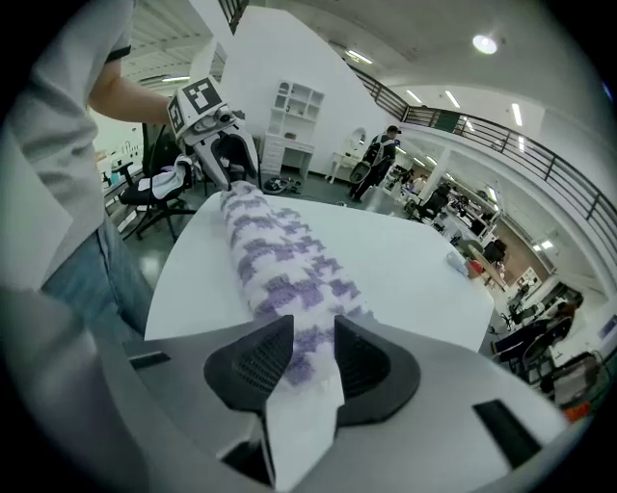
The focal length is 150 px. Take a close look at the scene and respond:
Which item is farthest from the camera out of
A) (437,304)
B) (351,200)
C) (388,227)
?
(351,200)

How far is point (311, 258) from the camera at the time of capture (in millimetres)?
273

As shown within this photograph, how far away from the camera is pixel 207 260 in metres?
0.231

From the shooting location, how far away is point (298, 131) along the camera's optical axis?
9.967ft

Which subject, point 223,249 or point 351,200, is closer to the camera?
point 223,249

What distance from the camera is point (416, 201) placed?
3684 mm

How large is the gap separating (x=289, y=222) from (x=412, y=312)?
1.097ft

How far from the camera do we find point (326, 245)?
1.052 ft

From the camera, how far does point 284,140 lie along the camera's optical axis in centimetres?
296.8

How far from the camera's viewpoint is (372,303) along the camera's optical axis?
24.2 cm

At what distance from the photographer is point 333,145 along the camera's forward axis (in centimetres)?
328.6

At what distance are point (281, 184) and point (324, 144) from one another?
1.725 m

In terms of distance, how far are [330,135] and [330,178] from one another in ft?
3.767

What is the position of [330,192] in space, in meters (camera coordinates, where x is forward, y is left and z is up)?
(3.246, -0.477, 1.266)

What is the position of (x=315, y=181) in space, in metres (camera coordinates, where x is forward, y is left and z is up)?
(3.554, -0.157, 1.673)

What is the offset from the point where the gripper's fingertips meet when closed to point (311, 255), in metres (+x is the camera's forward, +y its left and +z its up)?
(0.173, -0.011, 0.035)

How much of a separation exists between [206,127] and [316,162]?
394.7 centimetres

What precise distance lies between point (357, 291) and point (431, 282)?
0.295 metres

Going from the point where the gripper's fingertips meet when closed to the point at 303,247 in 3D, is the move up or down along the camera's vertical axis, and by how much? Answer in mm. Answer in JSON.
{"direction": "up", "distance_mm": 50}

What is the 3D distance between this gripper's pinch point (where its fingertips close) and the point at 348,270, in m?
0.197

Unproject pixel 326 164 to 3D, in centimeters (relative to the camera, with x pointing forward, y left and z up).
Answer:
(358.6, -44.7, 220.9)

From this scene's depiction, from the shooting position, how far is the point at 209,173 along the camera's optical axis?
0.665ft

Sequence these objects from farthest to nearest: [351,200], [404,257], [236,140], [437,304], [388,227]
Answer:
1. [351,200]
2. [388,227]
3. [404,257]
4. [437,304]
5. [236,140]

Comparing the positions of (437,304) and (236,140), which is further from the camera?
(437,304)

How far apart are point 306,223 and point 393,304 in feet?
0.871

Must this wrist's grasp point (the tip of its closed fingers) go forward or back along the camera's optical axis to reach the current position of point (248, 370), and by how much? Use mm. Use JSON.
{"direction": "back", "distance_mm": 48}

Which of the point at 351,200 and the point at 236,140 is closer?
the point at 236,140
